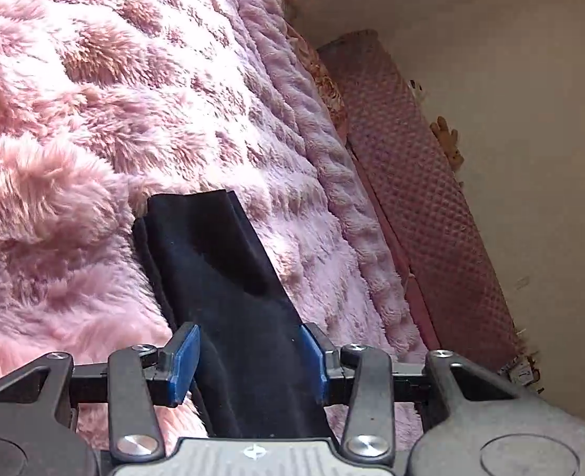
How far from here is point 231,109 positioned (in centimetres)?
42.5

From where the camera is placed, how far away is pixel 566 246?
193.4 cm

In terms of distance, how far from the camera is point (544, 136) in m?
1.940

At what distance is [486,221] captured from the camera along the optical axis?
82.12 inches

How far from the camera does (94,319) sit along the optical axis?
0.147m

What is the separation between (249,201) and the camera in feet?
1.165

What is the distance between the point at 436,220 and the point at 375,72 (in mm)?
852

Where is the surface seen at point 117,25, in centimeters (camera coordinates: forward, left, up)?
(25.1, 13.2, 16.6)

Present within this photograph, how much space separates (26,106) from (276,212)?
11.57 inches

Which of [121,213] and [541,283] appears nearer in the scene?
[121,213]

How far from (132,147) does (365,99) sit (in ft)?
6.346

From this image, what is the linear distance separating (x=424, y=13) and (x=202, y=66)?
2.147 meters

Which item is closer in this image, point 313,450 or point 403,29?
point 313,450

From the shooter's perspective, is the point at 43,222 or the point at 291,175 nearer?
the point at 43,222

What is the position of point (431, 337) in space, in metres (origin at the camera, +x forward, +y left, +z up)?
(1.787, -0.678, -0.476)

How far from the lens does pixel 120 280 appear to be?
0.172 metres

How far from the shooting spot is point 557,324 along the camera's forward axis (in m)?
1.952

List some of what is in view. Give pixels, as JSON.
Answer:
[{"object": "pants", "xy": [231, 287]}]
